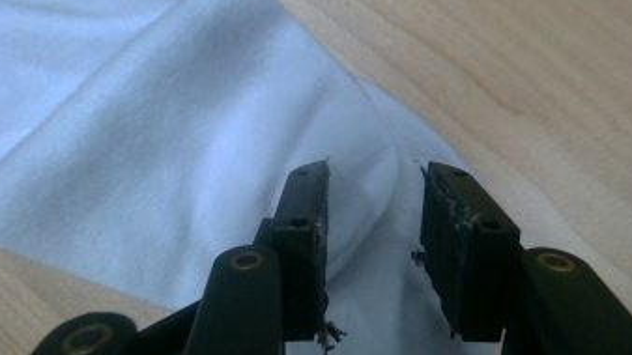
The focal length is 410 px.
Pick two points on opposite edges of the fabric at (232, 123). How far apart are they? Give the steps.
Physical size ~ 9.5 cm
Edges: (148, 299), (286, 13)
Apparent size = sqrt((286 - 148)**2 + (299 - 13)**2) = 318 px
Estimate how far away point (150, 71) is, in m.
0.103
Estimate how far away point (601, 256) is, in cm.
13.0
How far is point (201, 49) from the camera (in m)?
0.108
